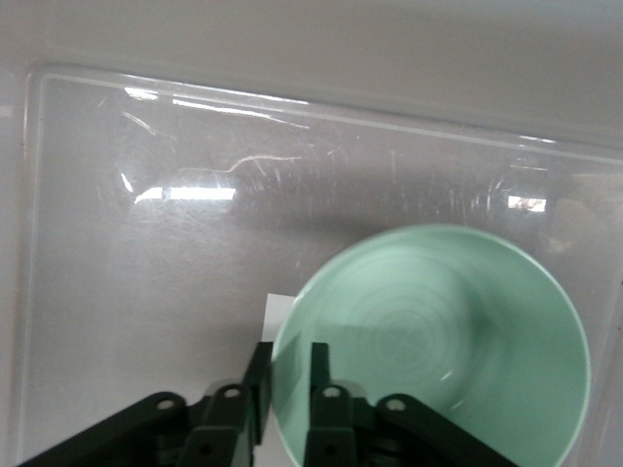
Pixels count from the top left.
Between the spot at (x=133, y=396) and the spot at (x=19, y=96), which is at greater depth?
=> spot at (x=133, y=396)
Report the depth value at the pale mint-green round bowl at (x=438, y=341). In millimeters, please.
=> 186
